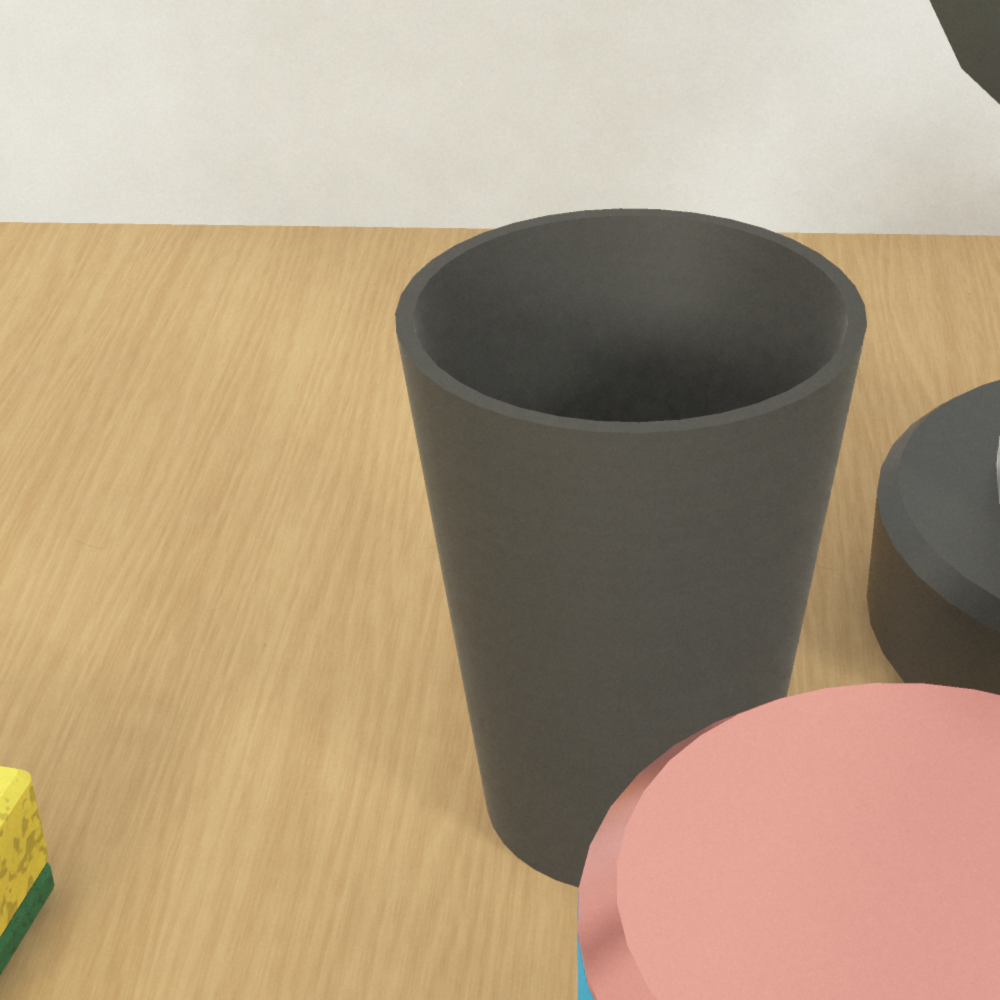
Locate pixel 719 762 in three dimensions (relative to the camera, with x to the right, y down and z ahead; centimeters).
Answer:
(2.4, 2.9, 21.3)

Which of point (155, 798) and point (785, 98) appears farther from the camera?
point (785, 98)

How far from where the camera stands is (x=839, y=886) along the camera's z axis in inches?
7.75

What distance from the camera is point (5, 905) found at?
0.333 m

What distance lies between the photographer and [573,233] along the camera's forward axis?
0.341 meters

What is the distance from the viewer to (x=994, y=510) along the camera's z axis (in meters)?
0.385

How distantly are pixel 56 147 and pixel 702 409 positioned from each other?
0.964 ft

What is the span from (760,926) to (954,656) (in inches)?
7.44

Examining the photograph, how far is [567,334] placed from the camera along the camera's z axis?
349mm

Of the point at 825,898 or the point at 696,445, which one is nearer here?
the point at 825,898

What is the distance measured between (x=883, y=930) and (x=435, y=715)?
8.09 inches

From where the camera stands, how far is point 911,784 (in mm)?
209

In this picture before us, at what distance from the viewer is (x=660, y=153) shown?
0.559 meters

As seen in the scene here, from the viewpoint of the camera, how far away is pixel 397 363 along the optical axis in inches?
20.12

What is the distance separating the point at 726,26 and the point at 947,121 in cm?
6.9

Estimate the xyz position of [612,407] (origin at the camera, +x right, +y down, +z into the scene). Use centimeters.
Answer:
(2.1, -1.7, 35.7)
